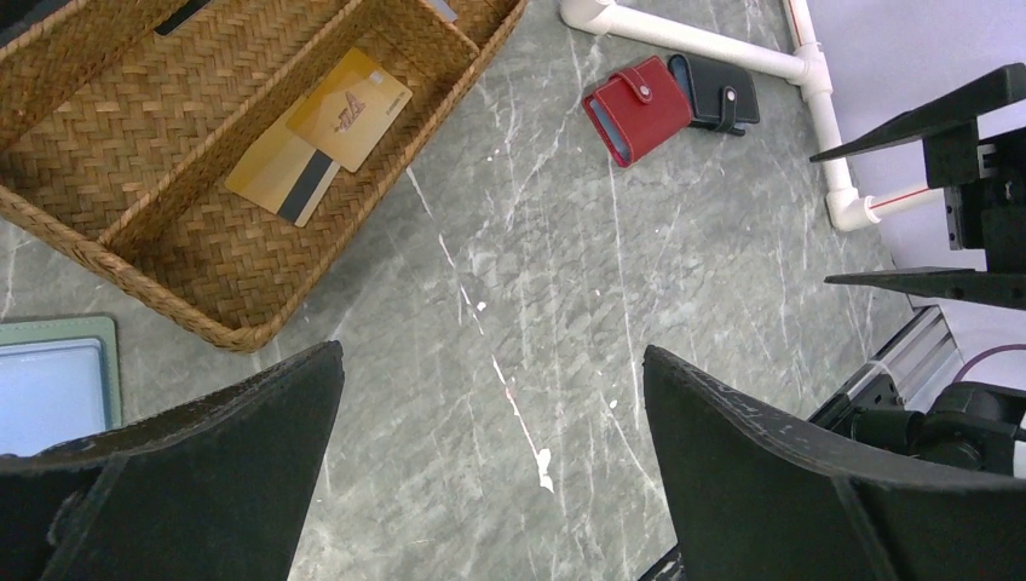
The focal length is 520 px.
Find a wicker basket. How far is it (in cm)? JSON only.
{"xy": [140, 127], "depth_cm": 31.2}
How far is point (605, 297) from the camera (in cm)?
45.6
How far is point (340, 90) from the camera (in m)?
0.372
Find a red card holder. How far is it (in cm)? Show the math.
Pixel: (639, 108)
Edges: (613, 74), (660, 143)
Apparent size = √((660 − 613)² + (143 − 74)²) = 83 px
Actual size ≈ 7.7 cm
Distance from the camera = focal length × actual size ÷ apparent size = 520 × 7.7 ÷ 83 = 48.2 cm
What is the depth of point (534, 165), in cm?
44.6
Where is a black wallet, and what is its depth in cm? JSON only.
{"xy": [714, 81], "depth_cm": 54.9}
